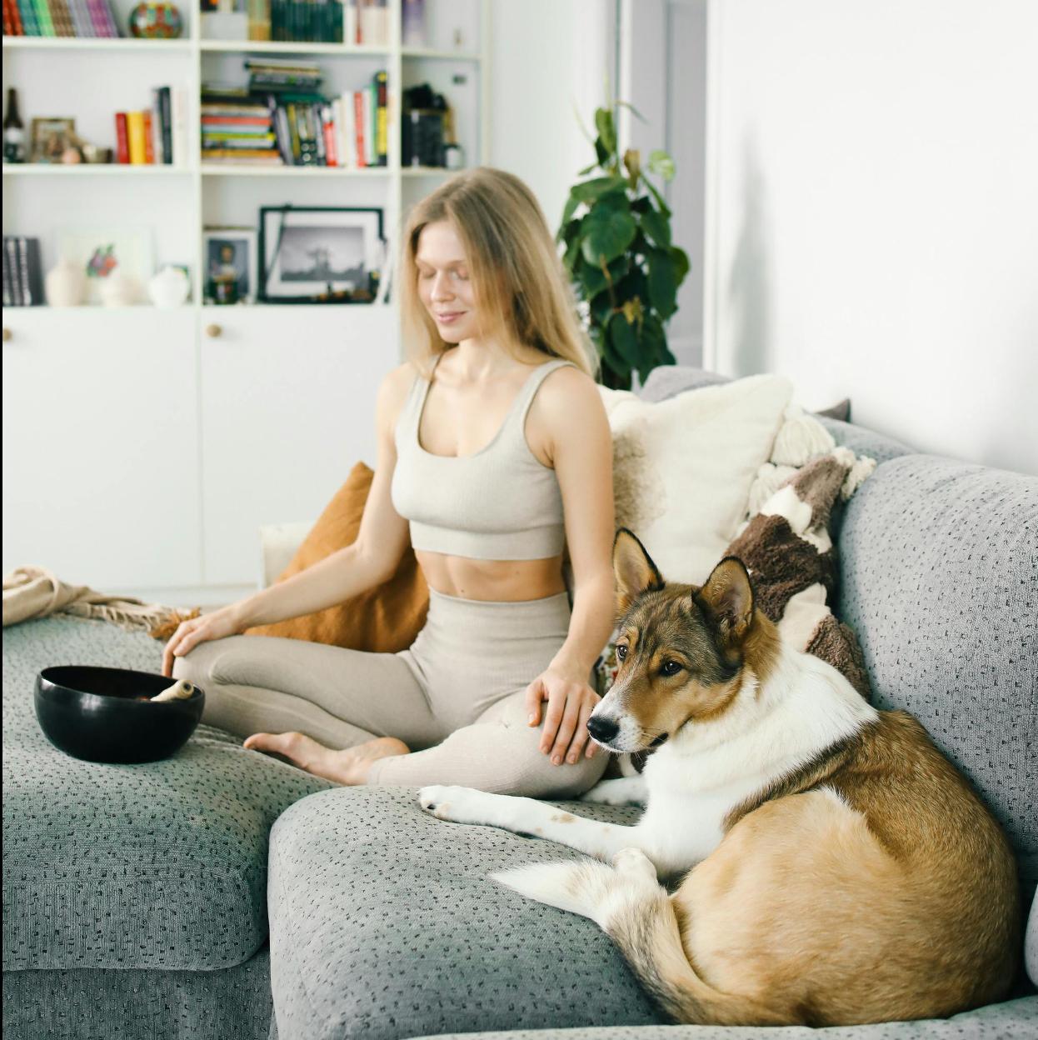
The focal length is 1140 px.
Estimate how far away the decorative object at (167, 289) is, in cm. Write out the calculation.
Endpoints: (147, 286), (191, 286)
Real span ≈ 17.1 cm
Span in pixels = 191 − 147 = 44 px
Depth = focal length × real span ÷ span in pixels = 1140 × 17.1 ÷ 44 = 443.0 cm
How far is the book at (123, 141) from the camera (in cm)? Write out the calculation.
Endpoints: (120, 111), (123, 164)
Real span ≈ 20.7 cm
Span in pixels = √((123 − 120)² + (164 − 111)²) = 53 px
Depth = focal length × real span ÷ span in pixels = 1140 × 20.7 ÷ 53 = 445.2 cm
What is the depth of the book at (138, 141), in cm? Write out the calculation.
Endpoints: (136, 111), (138, 165)
Real span ≈ 21.3 cm
Span in pixels = √((138 − 136)² + (165 − 111)²) = 54 px
Depth = focal length × real span ÷ span in pixels = 1140 × 21.3 ÷ 54 = 449.7 cm
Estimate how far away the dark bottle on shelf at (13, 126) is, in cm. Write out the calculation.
Endpoints: (14, 88), (13, 163)
Real span ≈ 29.3 cm
Span in pixels = √((14 − 13)² + (163 − 88)²) = 75 px
Depth = focal length × real span ÷ span in pixels = 1140 × 29.3 ÷ 75 = 445.4 cm
